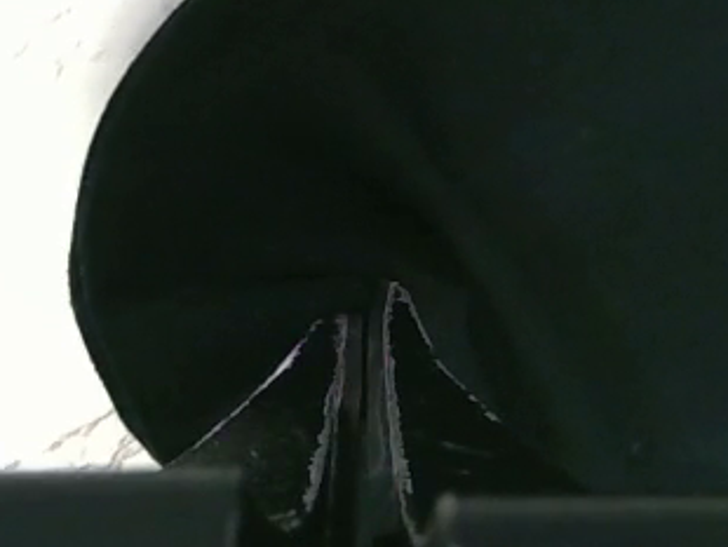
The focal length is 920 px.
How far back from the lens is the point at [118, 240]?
15.4 centimetres

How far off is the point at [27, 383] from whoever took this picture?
16.8 centimetres

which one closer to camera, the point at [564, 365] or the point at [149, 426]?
the point at [149, 426]

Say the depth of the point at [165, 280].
15.9 centimetres

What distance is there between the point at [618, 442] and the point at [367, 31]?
11.8 centimetres

